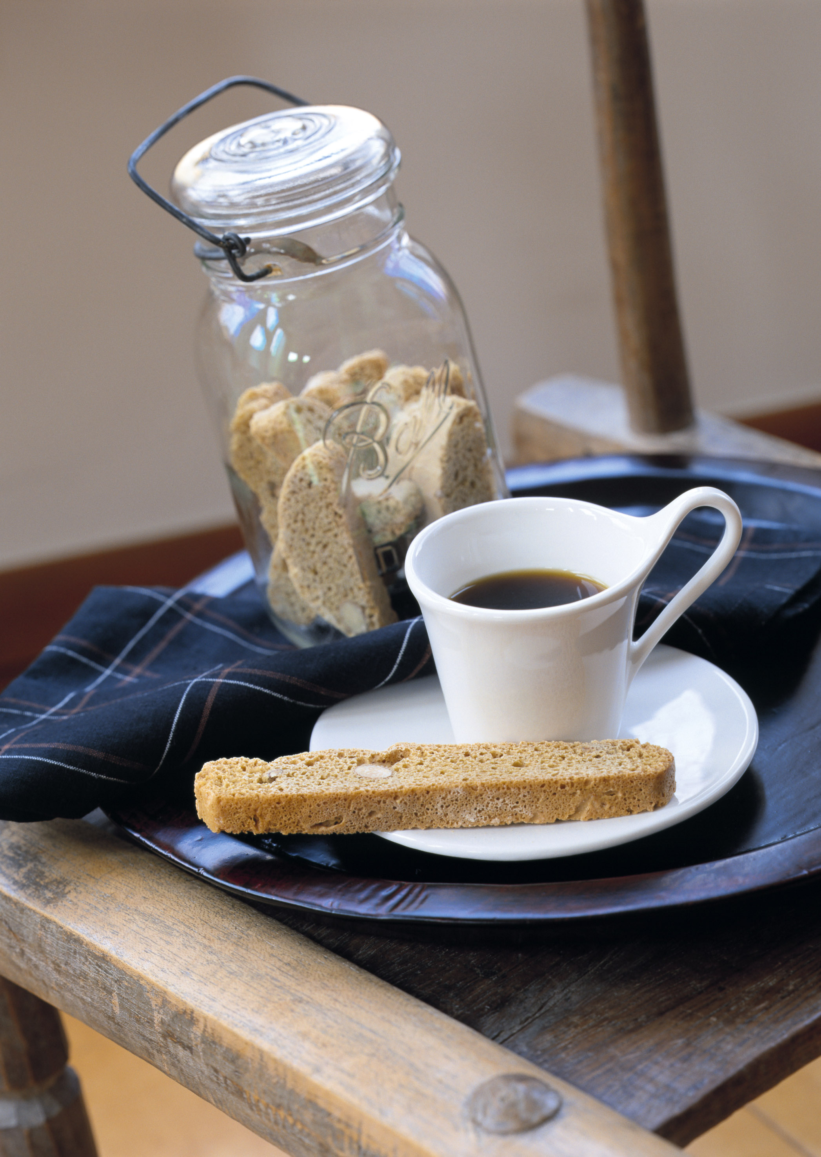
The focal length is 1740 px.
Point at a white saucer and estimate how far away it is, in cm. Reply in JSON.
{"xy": [651, 717], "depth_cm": 57.6}
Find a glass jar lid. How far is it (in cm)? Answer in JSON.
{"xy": [287, 169], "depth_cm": 61.3}
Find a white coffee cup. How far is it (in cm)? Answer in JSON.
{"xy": [548, 641], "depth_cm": 53.1}
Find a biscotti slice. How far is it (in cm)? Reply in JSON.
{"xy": [434, 788], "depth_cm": 52.7}
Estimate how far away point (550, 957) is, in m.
0.523
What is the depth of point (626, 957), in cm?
51.8
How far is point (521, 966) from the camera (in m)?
0.521
